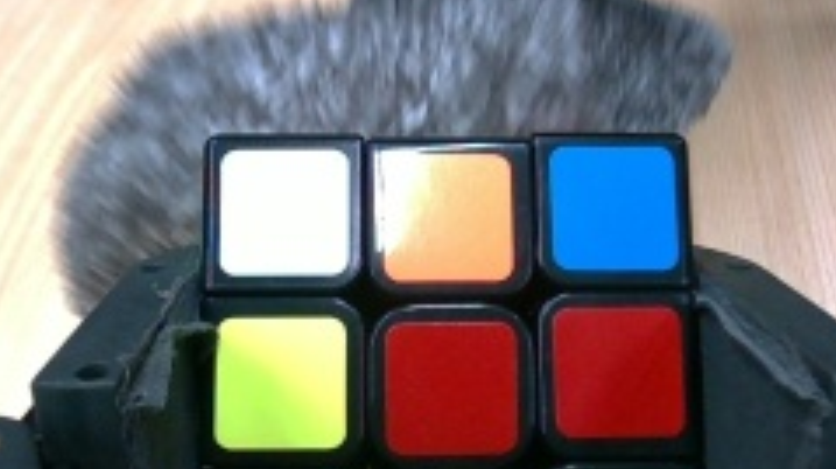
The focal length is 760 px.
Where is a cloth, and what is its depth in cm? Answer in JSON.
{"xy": [400, 71], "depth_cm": 12.7}
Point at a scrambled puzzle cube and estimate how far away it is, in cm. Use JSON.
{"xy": [452, 379], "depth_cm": 8.7}
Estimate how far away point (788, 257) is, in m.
0.227
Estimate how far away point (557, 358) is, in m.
0.088
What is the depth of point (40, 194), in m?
0.322
